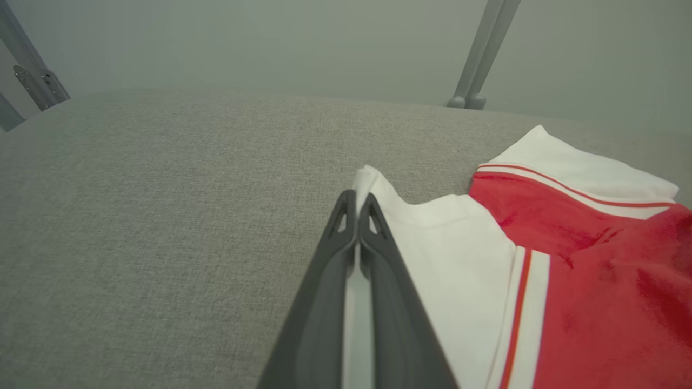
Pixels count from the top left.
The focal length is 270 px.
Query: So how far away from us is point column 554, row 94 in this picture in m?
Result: 0.599 m
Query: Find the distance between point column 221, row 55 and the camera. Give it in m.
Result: 0.544 m
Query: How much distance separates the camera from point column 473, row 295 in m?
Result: 0.137 m
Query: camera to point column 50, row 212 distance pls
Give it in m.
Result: 0.165 m
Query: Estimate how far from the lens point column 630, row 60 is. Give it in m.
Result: 0.535 m
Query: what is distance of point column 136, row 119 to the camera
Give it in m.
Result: 0.244 m
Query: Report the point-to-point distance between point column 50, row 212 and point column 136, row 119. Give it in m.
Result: 0.112 m
